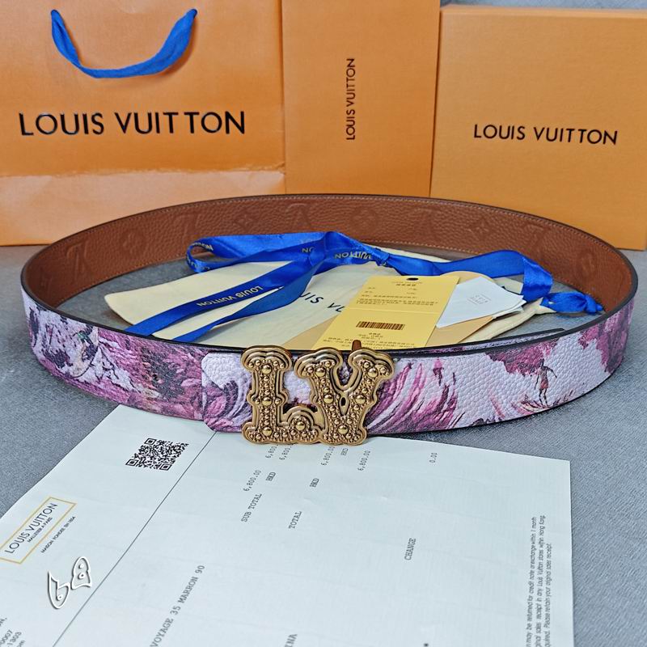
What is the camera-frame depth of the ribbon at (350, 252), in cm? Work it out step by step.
Edge pixels: (130, 330), (591, 297)
Actual span across the line of sight ≈ 29.5 cm
Span in the image = √((591 - 130)² + (330 - 297)²) = 462 px
Focal length ≈ 800 px
Depth = focal length × actual span / span in the image = 800 × 29.5 / 462 = 51.1 cm
